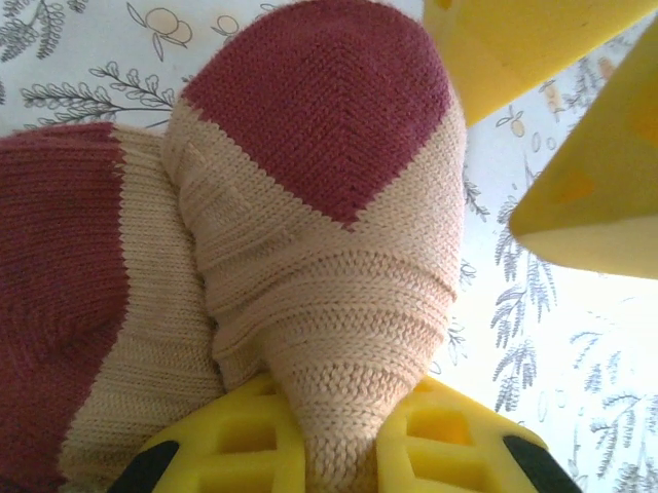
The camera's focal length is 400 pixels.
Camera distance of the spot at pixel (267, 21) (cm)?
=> It's 7.6 cm away.
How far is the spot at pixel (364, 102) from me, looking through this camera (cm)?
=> 7.4 cm from the camera.
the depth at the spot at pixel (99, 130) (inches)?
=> It's 3.5 in away.
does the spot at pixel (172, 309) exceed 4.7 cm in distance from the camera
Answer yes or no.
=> yes
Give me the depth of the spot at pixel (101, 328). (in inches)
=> Its depth is about 3.3 in.
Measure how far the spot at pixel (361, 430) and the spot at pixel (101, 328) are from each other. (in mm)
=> My estimate is 58 mm.
